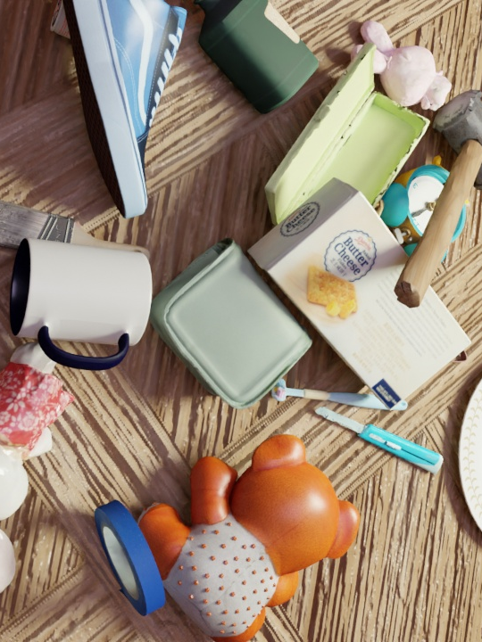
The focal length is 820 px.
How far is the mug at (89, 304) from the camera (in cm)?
65.5
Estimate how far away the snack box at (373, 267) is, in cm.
75.1
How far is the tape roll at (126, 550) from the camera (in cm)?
66.9
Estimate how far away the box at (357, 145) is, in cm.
78.7
